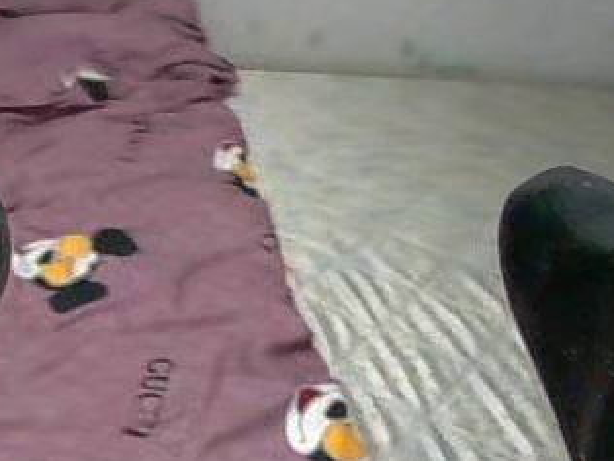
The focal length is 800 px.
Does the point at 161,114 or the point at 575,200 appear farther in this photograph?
the point at 161,114

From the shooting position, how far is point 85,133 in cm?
100.3

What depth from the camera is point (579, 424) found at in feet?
0.29

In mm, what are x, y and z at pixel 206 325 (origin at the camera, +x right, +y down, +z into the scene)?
(-91, 84, 712)

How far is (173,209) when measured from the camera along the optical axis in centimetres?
88.2

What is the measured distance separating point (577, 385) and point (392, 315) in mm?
724

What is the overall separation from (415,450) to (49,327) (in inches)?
12.69

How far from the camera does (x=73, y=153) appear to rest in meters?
0.96

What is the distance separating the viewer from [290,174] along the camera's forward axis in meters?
1.06

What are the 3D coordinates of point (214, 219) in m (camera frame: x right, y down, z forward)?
(-0.104, -0.012, 0.879)

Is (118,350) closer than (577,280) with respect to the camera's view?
No

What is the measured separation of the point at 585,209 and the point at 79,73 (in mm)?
1102

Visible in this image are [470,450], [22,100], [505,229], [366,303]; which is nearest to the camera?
[505,229]

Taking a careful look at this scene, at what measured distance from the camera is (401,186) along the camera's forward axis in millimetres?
1077

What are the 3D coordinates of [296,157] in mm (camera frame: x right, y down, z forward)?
(-17, -103, 1111)

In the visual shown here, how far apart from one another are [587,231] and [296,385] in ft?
1.93

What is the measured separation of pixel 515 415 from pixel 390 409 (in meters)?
0.11

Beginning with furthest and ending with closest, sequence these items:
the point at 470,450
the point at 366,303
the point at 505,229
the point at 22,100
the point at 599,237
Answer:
1. the point at 22,100
2. the point at 366,303
3. the point at 470,450
4. the point at 505,229
5. the point at 599,237

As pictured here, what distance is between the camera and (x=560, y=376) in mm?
92

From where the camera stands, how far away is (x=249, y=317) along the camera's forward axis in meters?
0.73

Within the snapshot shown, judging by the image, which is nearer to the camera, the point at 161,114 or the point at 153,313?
the point at 153,313

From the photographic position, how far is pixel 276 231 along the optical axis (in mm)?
919

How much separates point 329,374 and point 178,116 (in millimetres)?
528
